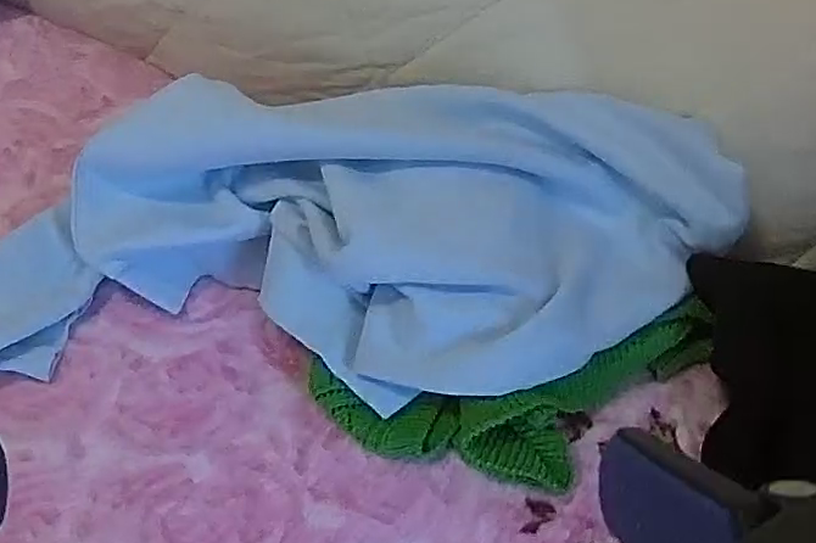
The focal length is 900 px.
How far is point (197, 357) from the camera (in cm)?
66.8
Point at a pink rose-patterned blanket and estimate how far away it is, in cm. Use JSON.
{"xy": [196, 524], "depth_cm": 55.8}
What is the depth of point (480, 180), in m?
0.622
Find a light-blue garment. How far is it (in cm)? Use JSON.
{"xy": [432, 238], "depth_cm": 59.9}
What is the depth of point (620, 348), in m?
0.581
